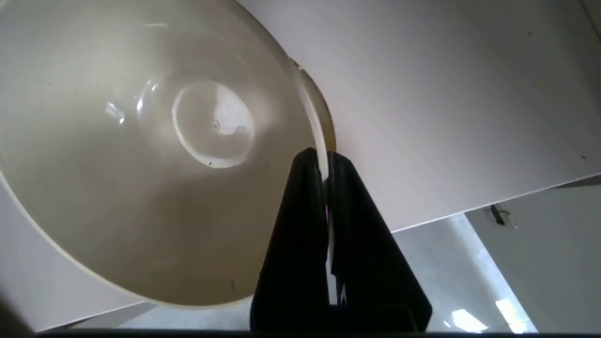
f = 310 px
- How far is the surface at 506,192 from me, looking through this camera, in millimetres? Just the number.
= 185
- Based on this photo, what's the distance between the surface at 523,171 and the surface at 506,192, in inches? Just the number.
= 0.6
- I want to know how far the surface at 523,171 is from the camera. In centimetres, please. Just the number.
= 18.2
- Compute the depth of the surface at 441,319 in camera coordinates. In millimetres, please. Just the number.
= 564
